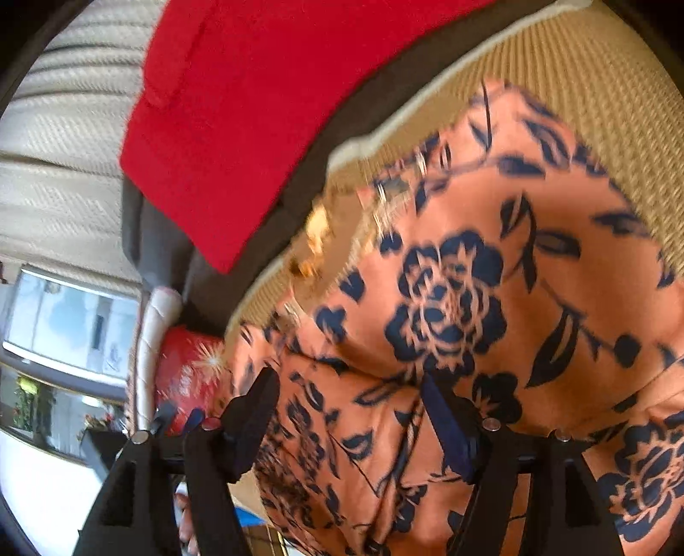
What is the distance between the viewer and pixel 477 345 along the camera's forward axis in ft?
0.396

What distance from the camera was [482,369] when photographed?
0.116m

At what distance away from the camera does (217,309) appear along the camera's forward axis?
715 millimetres

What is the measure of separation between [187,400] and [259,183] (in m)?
0.612

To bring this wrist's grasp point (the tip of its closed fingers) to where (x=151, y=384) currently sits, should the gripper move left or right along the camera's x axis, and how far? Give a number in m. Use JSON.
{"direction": "left", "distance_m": 0.536}

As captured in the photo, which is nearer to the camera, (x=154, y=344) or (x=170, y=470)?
(x=170, y=470)

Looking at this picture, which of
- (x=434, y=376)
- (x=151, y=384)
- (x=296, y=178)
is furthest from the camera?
(x=151, y=384)

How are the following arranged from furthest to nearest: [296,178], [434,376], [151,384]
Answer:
[151,384] > [296,178] > [434,376]

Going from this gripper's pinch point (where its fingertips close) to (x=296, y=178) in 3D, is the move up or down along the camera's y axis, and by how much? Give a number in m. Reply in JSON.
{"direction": "up", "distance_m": 0.225}

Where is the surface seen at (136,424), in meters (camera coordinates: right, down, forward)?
(-0.559, 0.353, 0.470)

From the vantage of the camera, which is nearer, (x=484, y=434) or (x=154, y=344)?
(x=484, y=434)

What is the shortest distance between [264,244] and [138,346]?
18.84 inches

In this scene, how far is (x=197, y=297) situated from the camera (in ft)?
2.246

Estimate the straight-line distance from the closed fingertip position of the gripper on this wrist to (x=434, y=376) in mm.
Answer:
46

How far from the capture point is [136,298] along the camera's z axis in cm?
101.4

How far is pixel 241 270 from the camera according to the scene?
1.920 feet

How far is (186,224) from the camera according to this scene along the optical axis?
19.37 inches

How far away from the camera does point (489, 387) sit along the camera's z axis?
110 millimetres

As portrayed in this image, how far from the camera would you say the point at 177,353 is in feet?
2.106

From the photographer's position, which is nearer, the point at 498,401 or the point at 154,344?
the point at 498,401

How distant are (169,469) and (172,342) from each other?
746 mm

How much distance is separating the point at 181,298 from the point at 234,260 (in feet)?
0.987

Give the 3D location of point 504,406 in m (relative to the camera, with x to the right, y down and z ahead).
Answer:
(0.076, 0.054, 0.100)

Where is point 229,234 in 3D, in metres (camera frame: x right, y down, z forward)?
(-0.239, -0.122, 0.500)

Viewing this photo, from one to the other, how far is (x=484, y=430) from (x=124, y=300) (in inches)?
58.31

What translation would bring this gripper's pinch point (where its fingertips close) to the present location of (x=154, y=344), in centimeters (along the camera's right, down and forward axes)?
(-53.6, 10.9, 45.5)

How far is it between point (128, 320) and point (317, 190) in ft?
3.938
